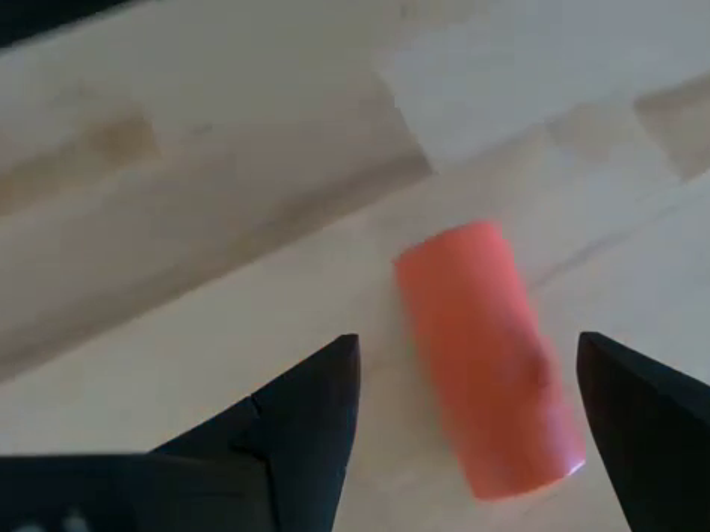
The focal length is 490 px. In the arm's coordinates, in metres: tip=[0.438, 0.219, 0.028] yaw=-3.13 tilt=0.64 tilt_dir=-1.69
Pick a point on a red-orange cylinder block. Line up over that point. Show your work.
Red-orange cylinder block: pixel (486, 359)
Spot straight below the gripper: (461, 359)
Error right in the picture ~ 0.006 m
Error up in the picture ~ 0.000 m
Picture right, in the arm's axes = (cos(yaw), sin(yaw)) = (cos(-3.13), sin(-3.13)) = (-1.000, -0.012)
Picture up, in the arm's axes = (-sin(yaw), cos(yaw)) = (0.012, -1.000)
Move = error right * picture right + error up * picture up = 0.006 * (-1.000, -0.012) + 0.000 * (0.012, -1.000) = (-0.006, 0.000) m
Target = tip + move = (0.438, 0.219) + (-0.006, 0.000) = (0.432, 0.219) m
Distance to move = sqrt((-0.006)**2 + 0.000**2) = 0.006 m
Lined up before the move (within 0.02 m)? 0.006 < 0.02, so yes
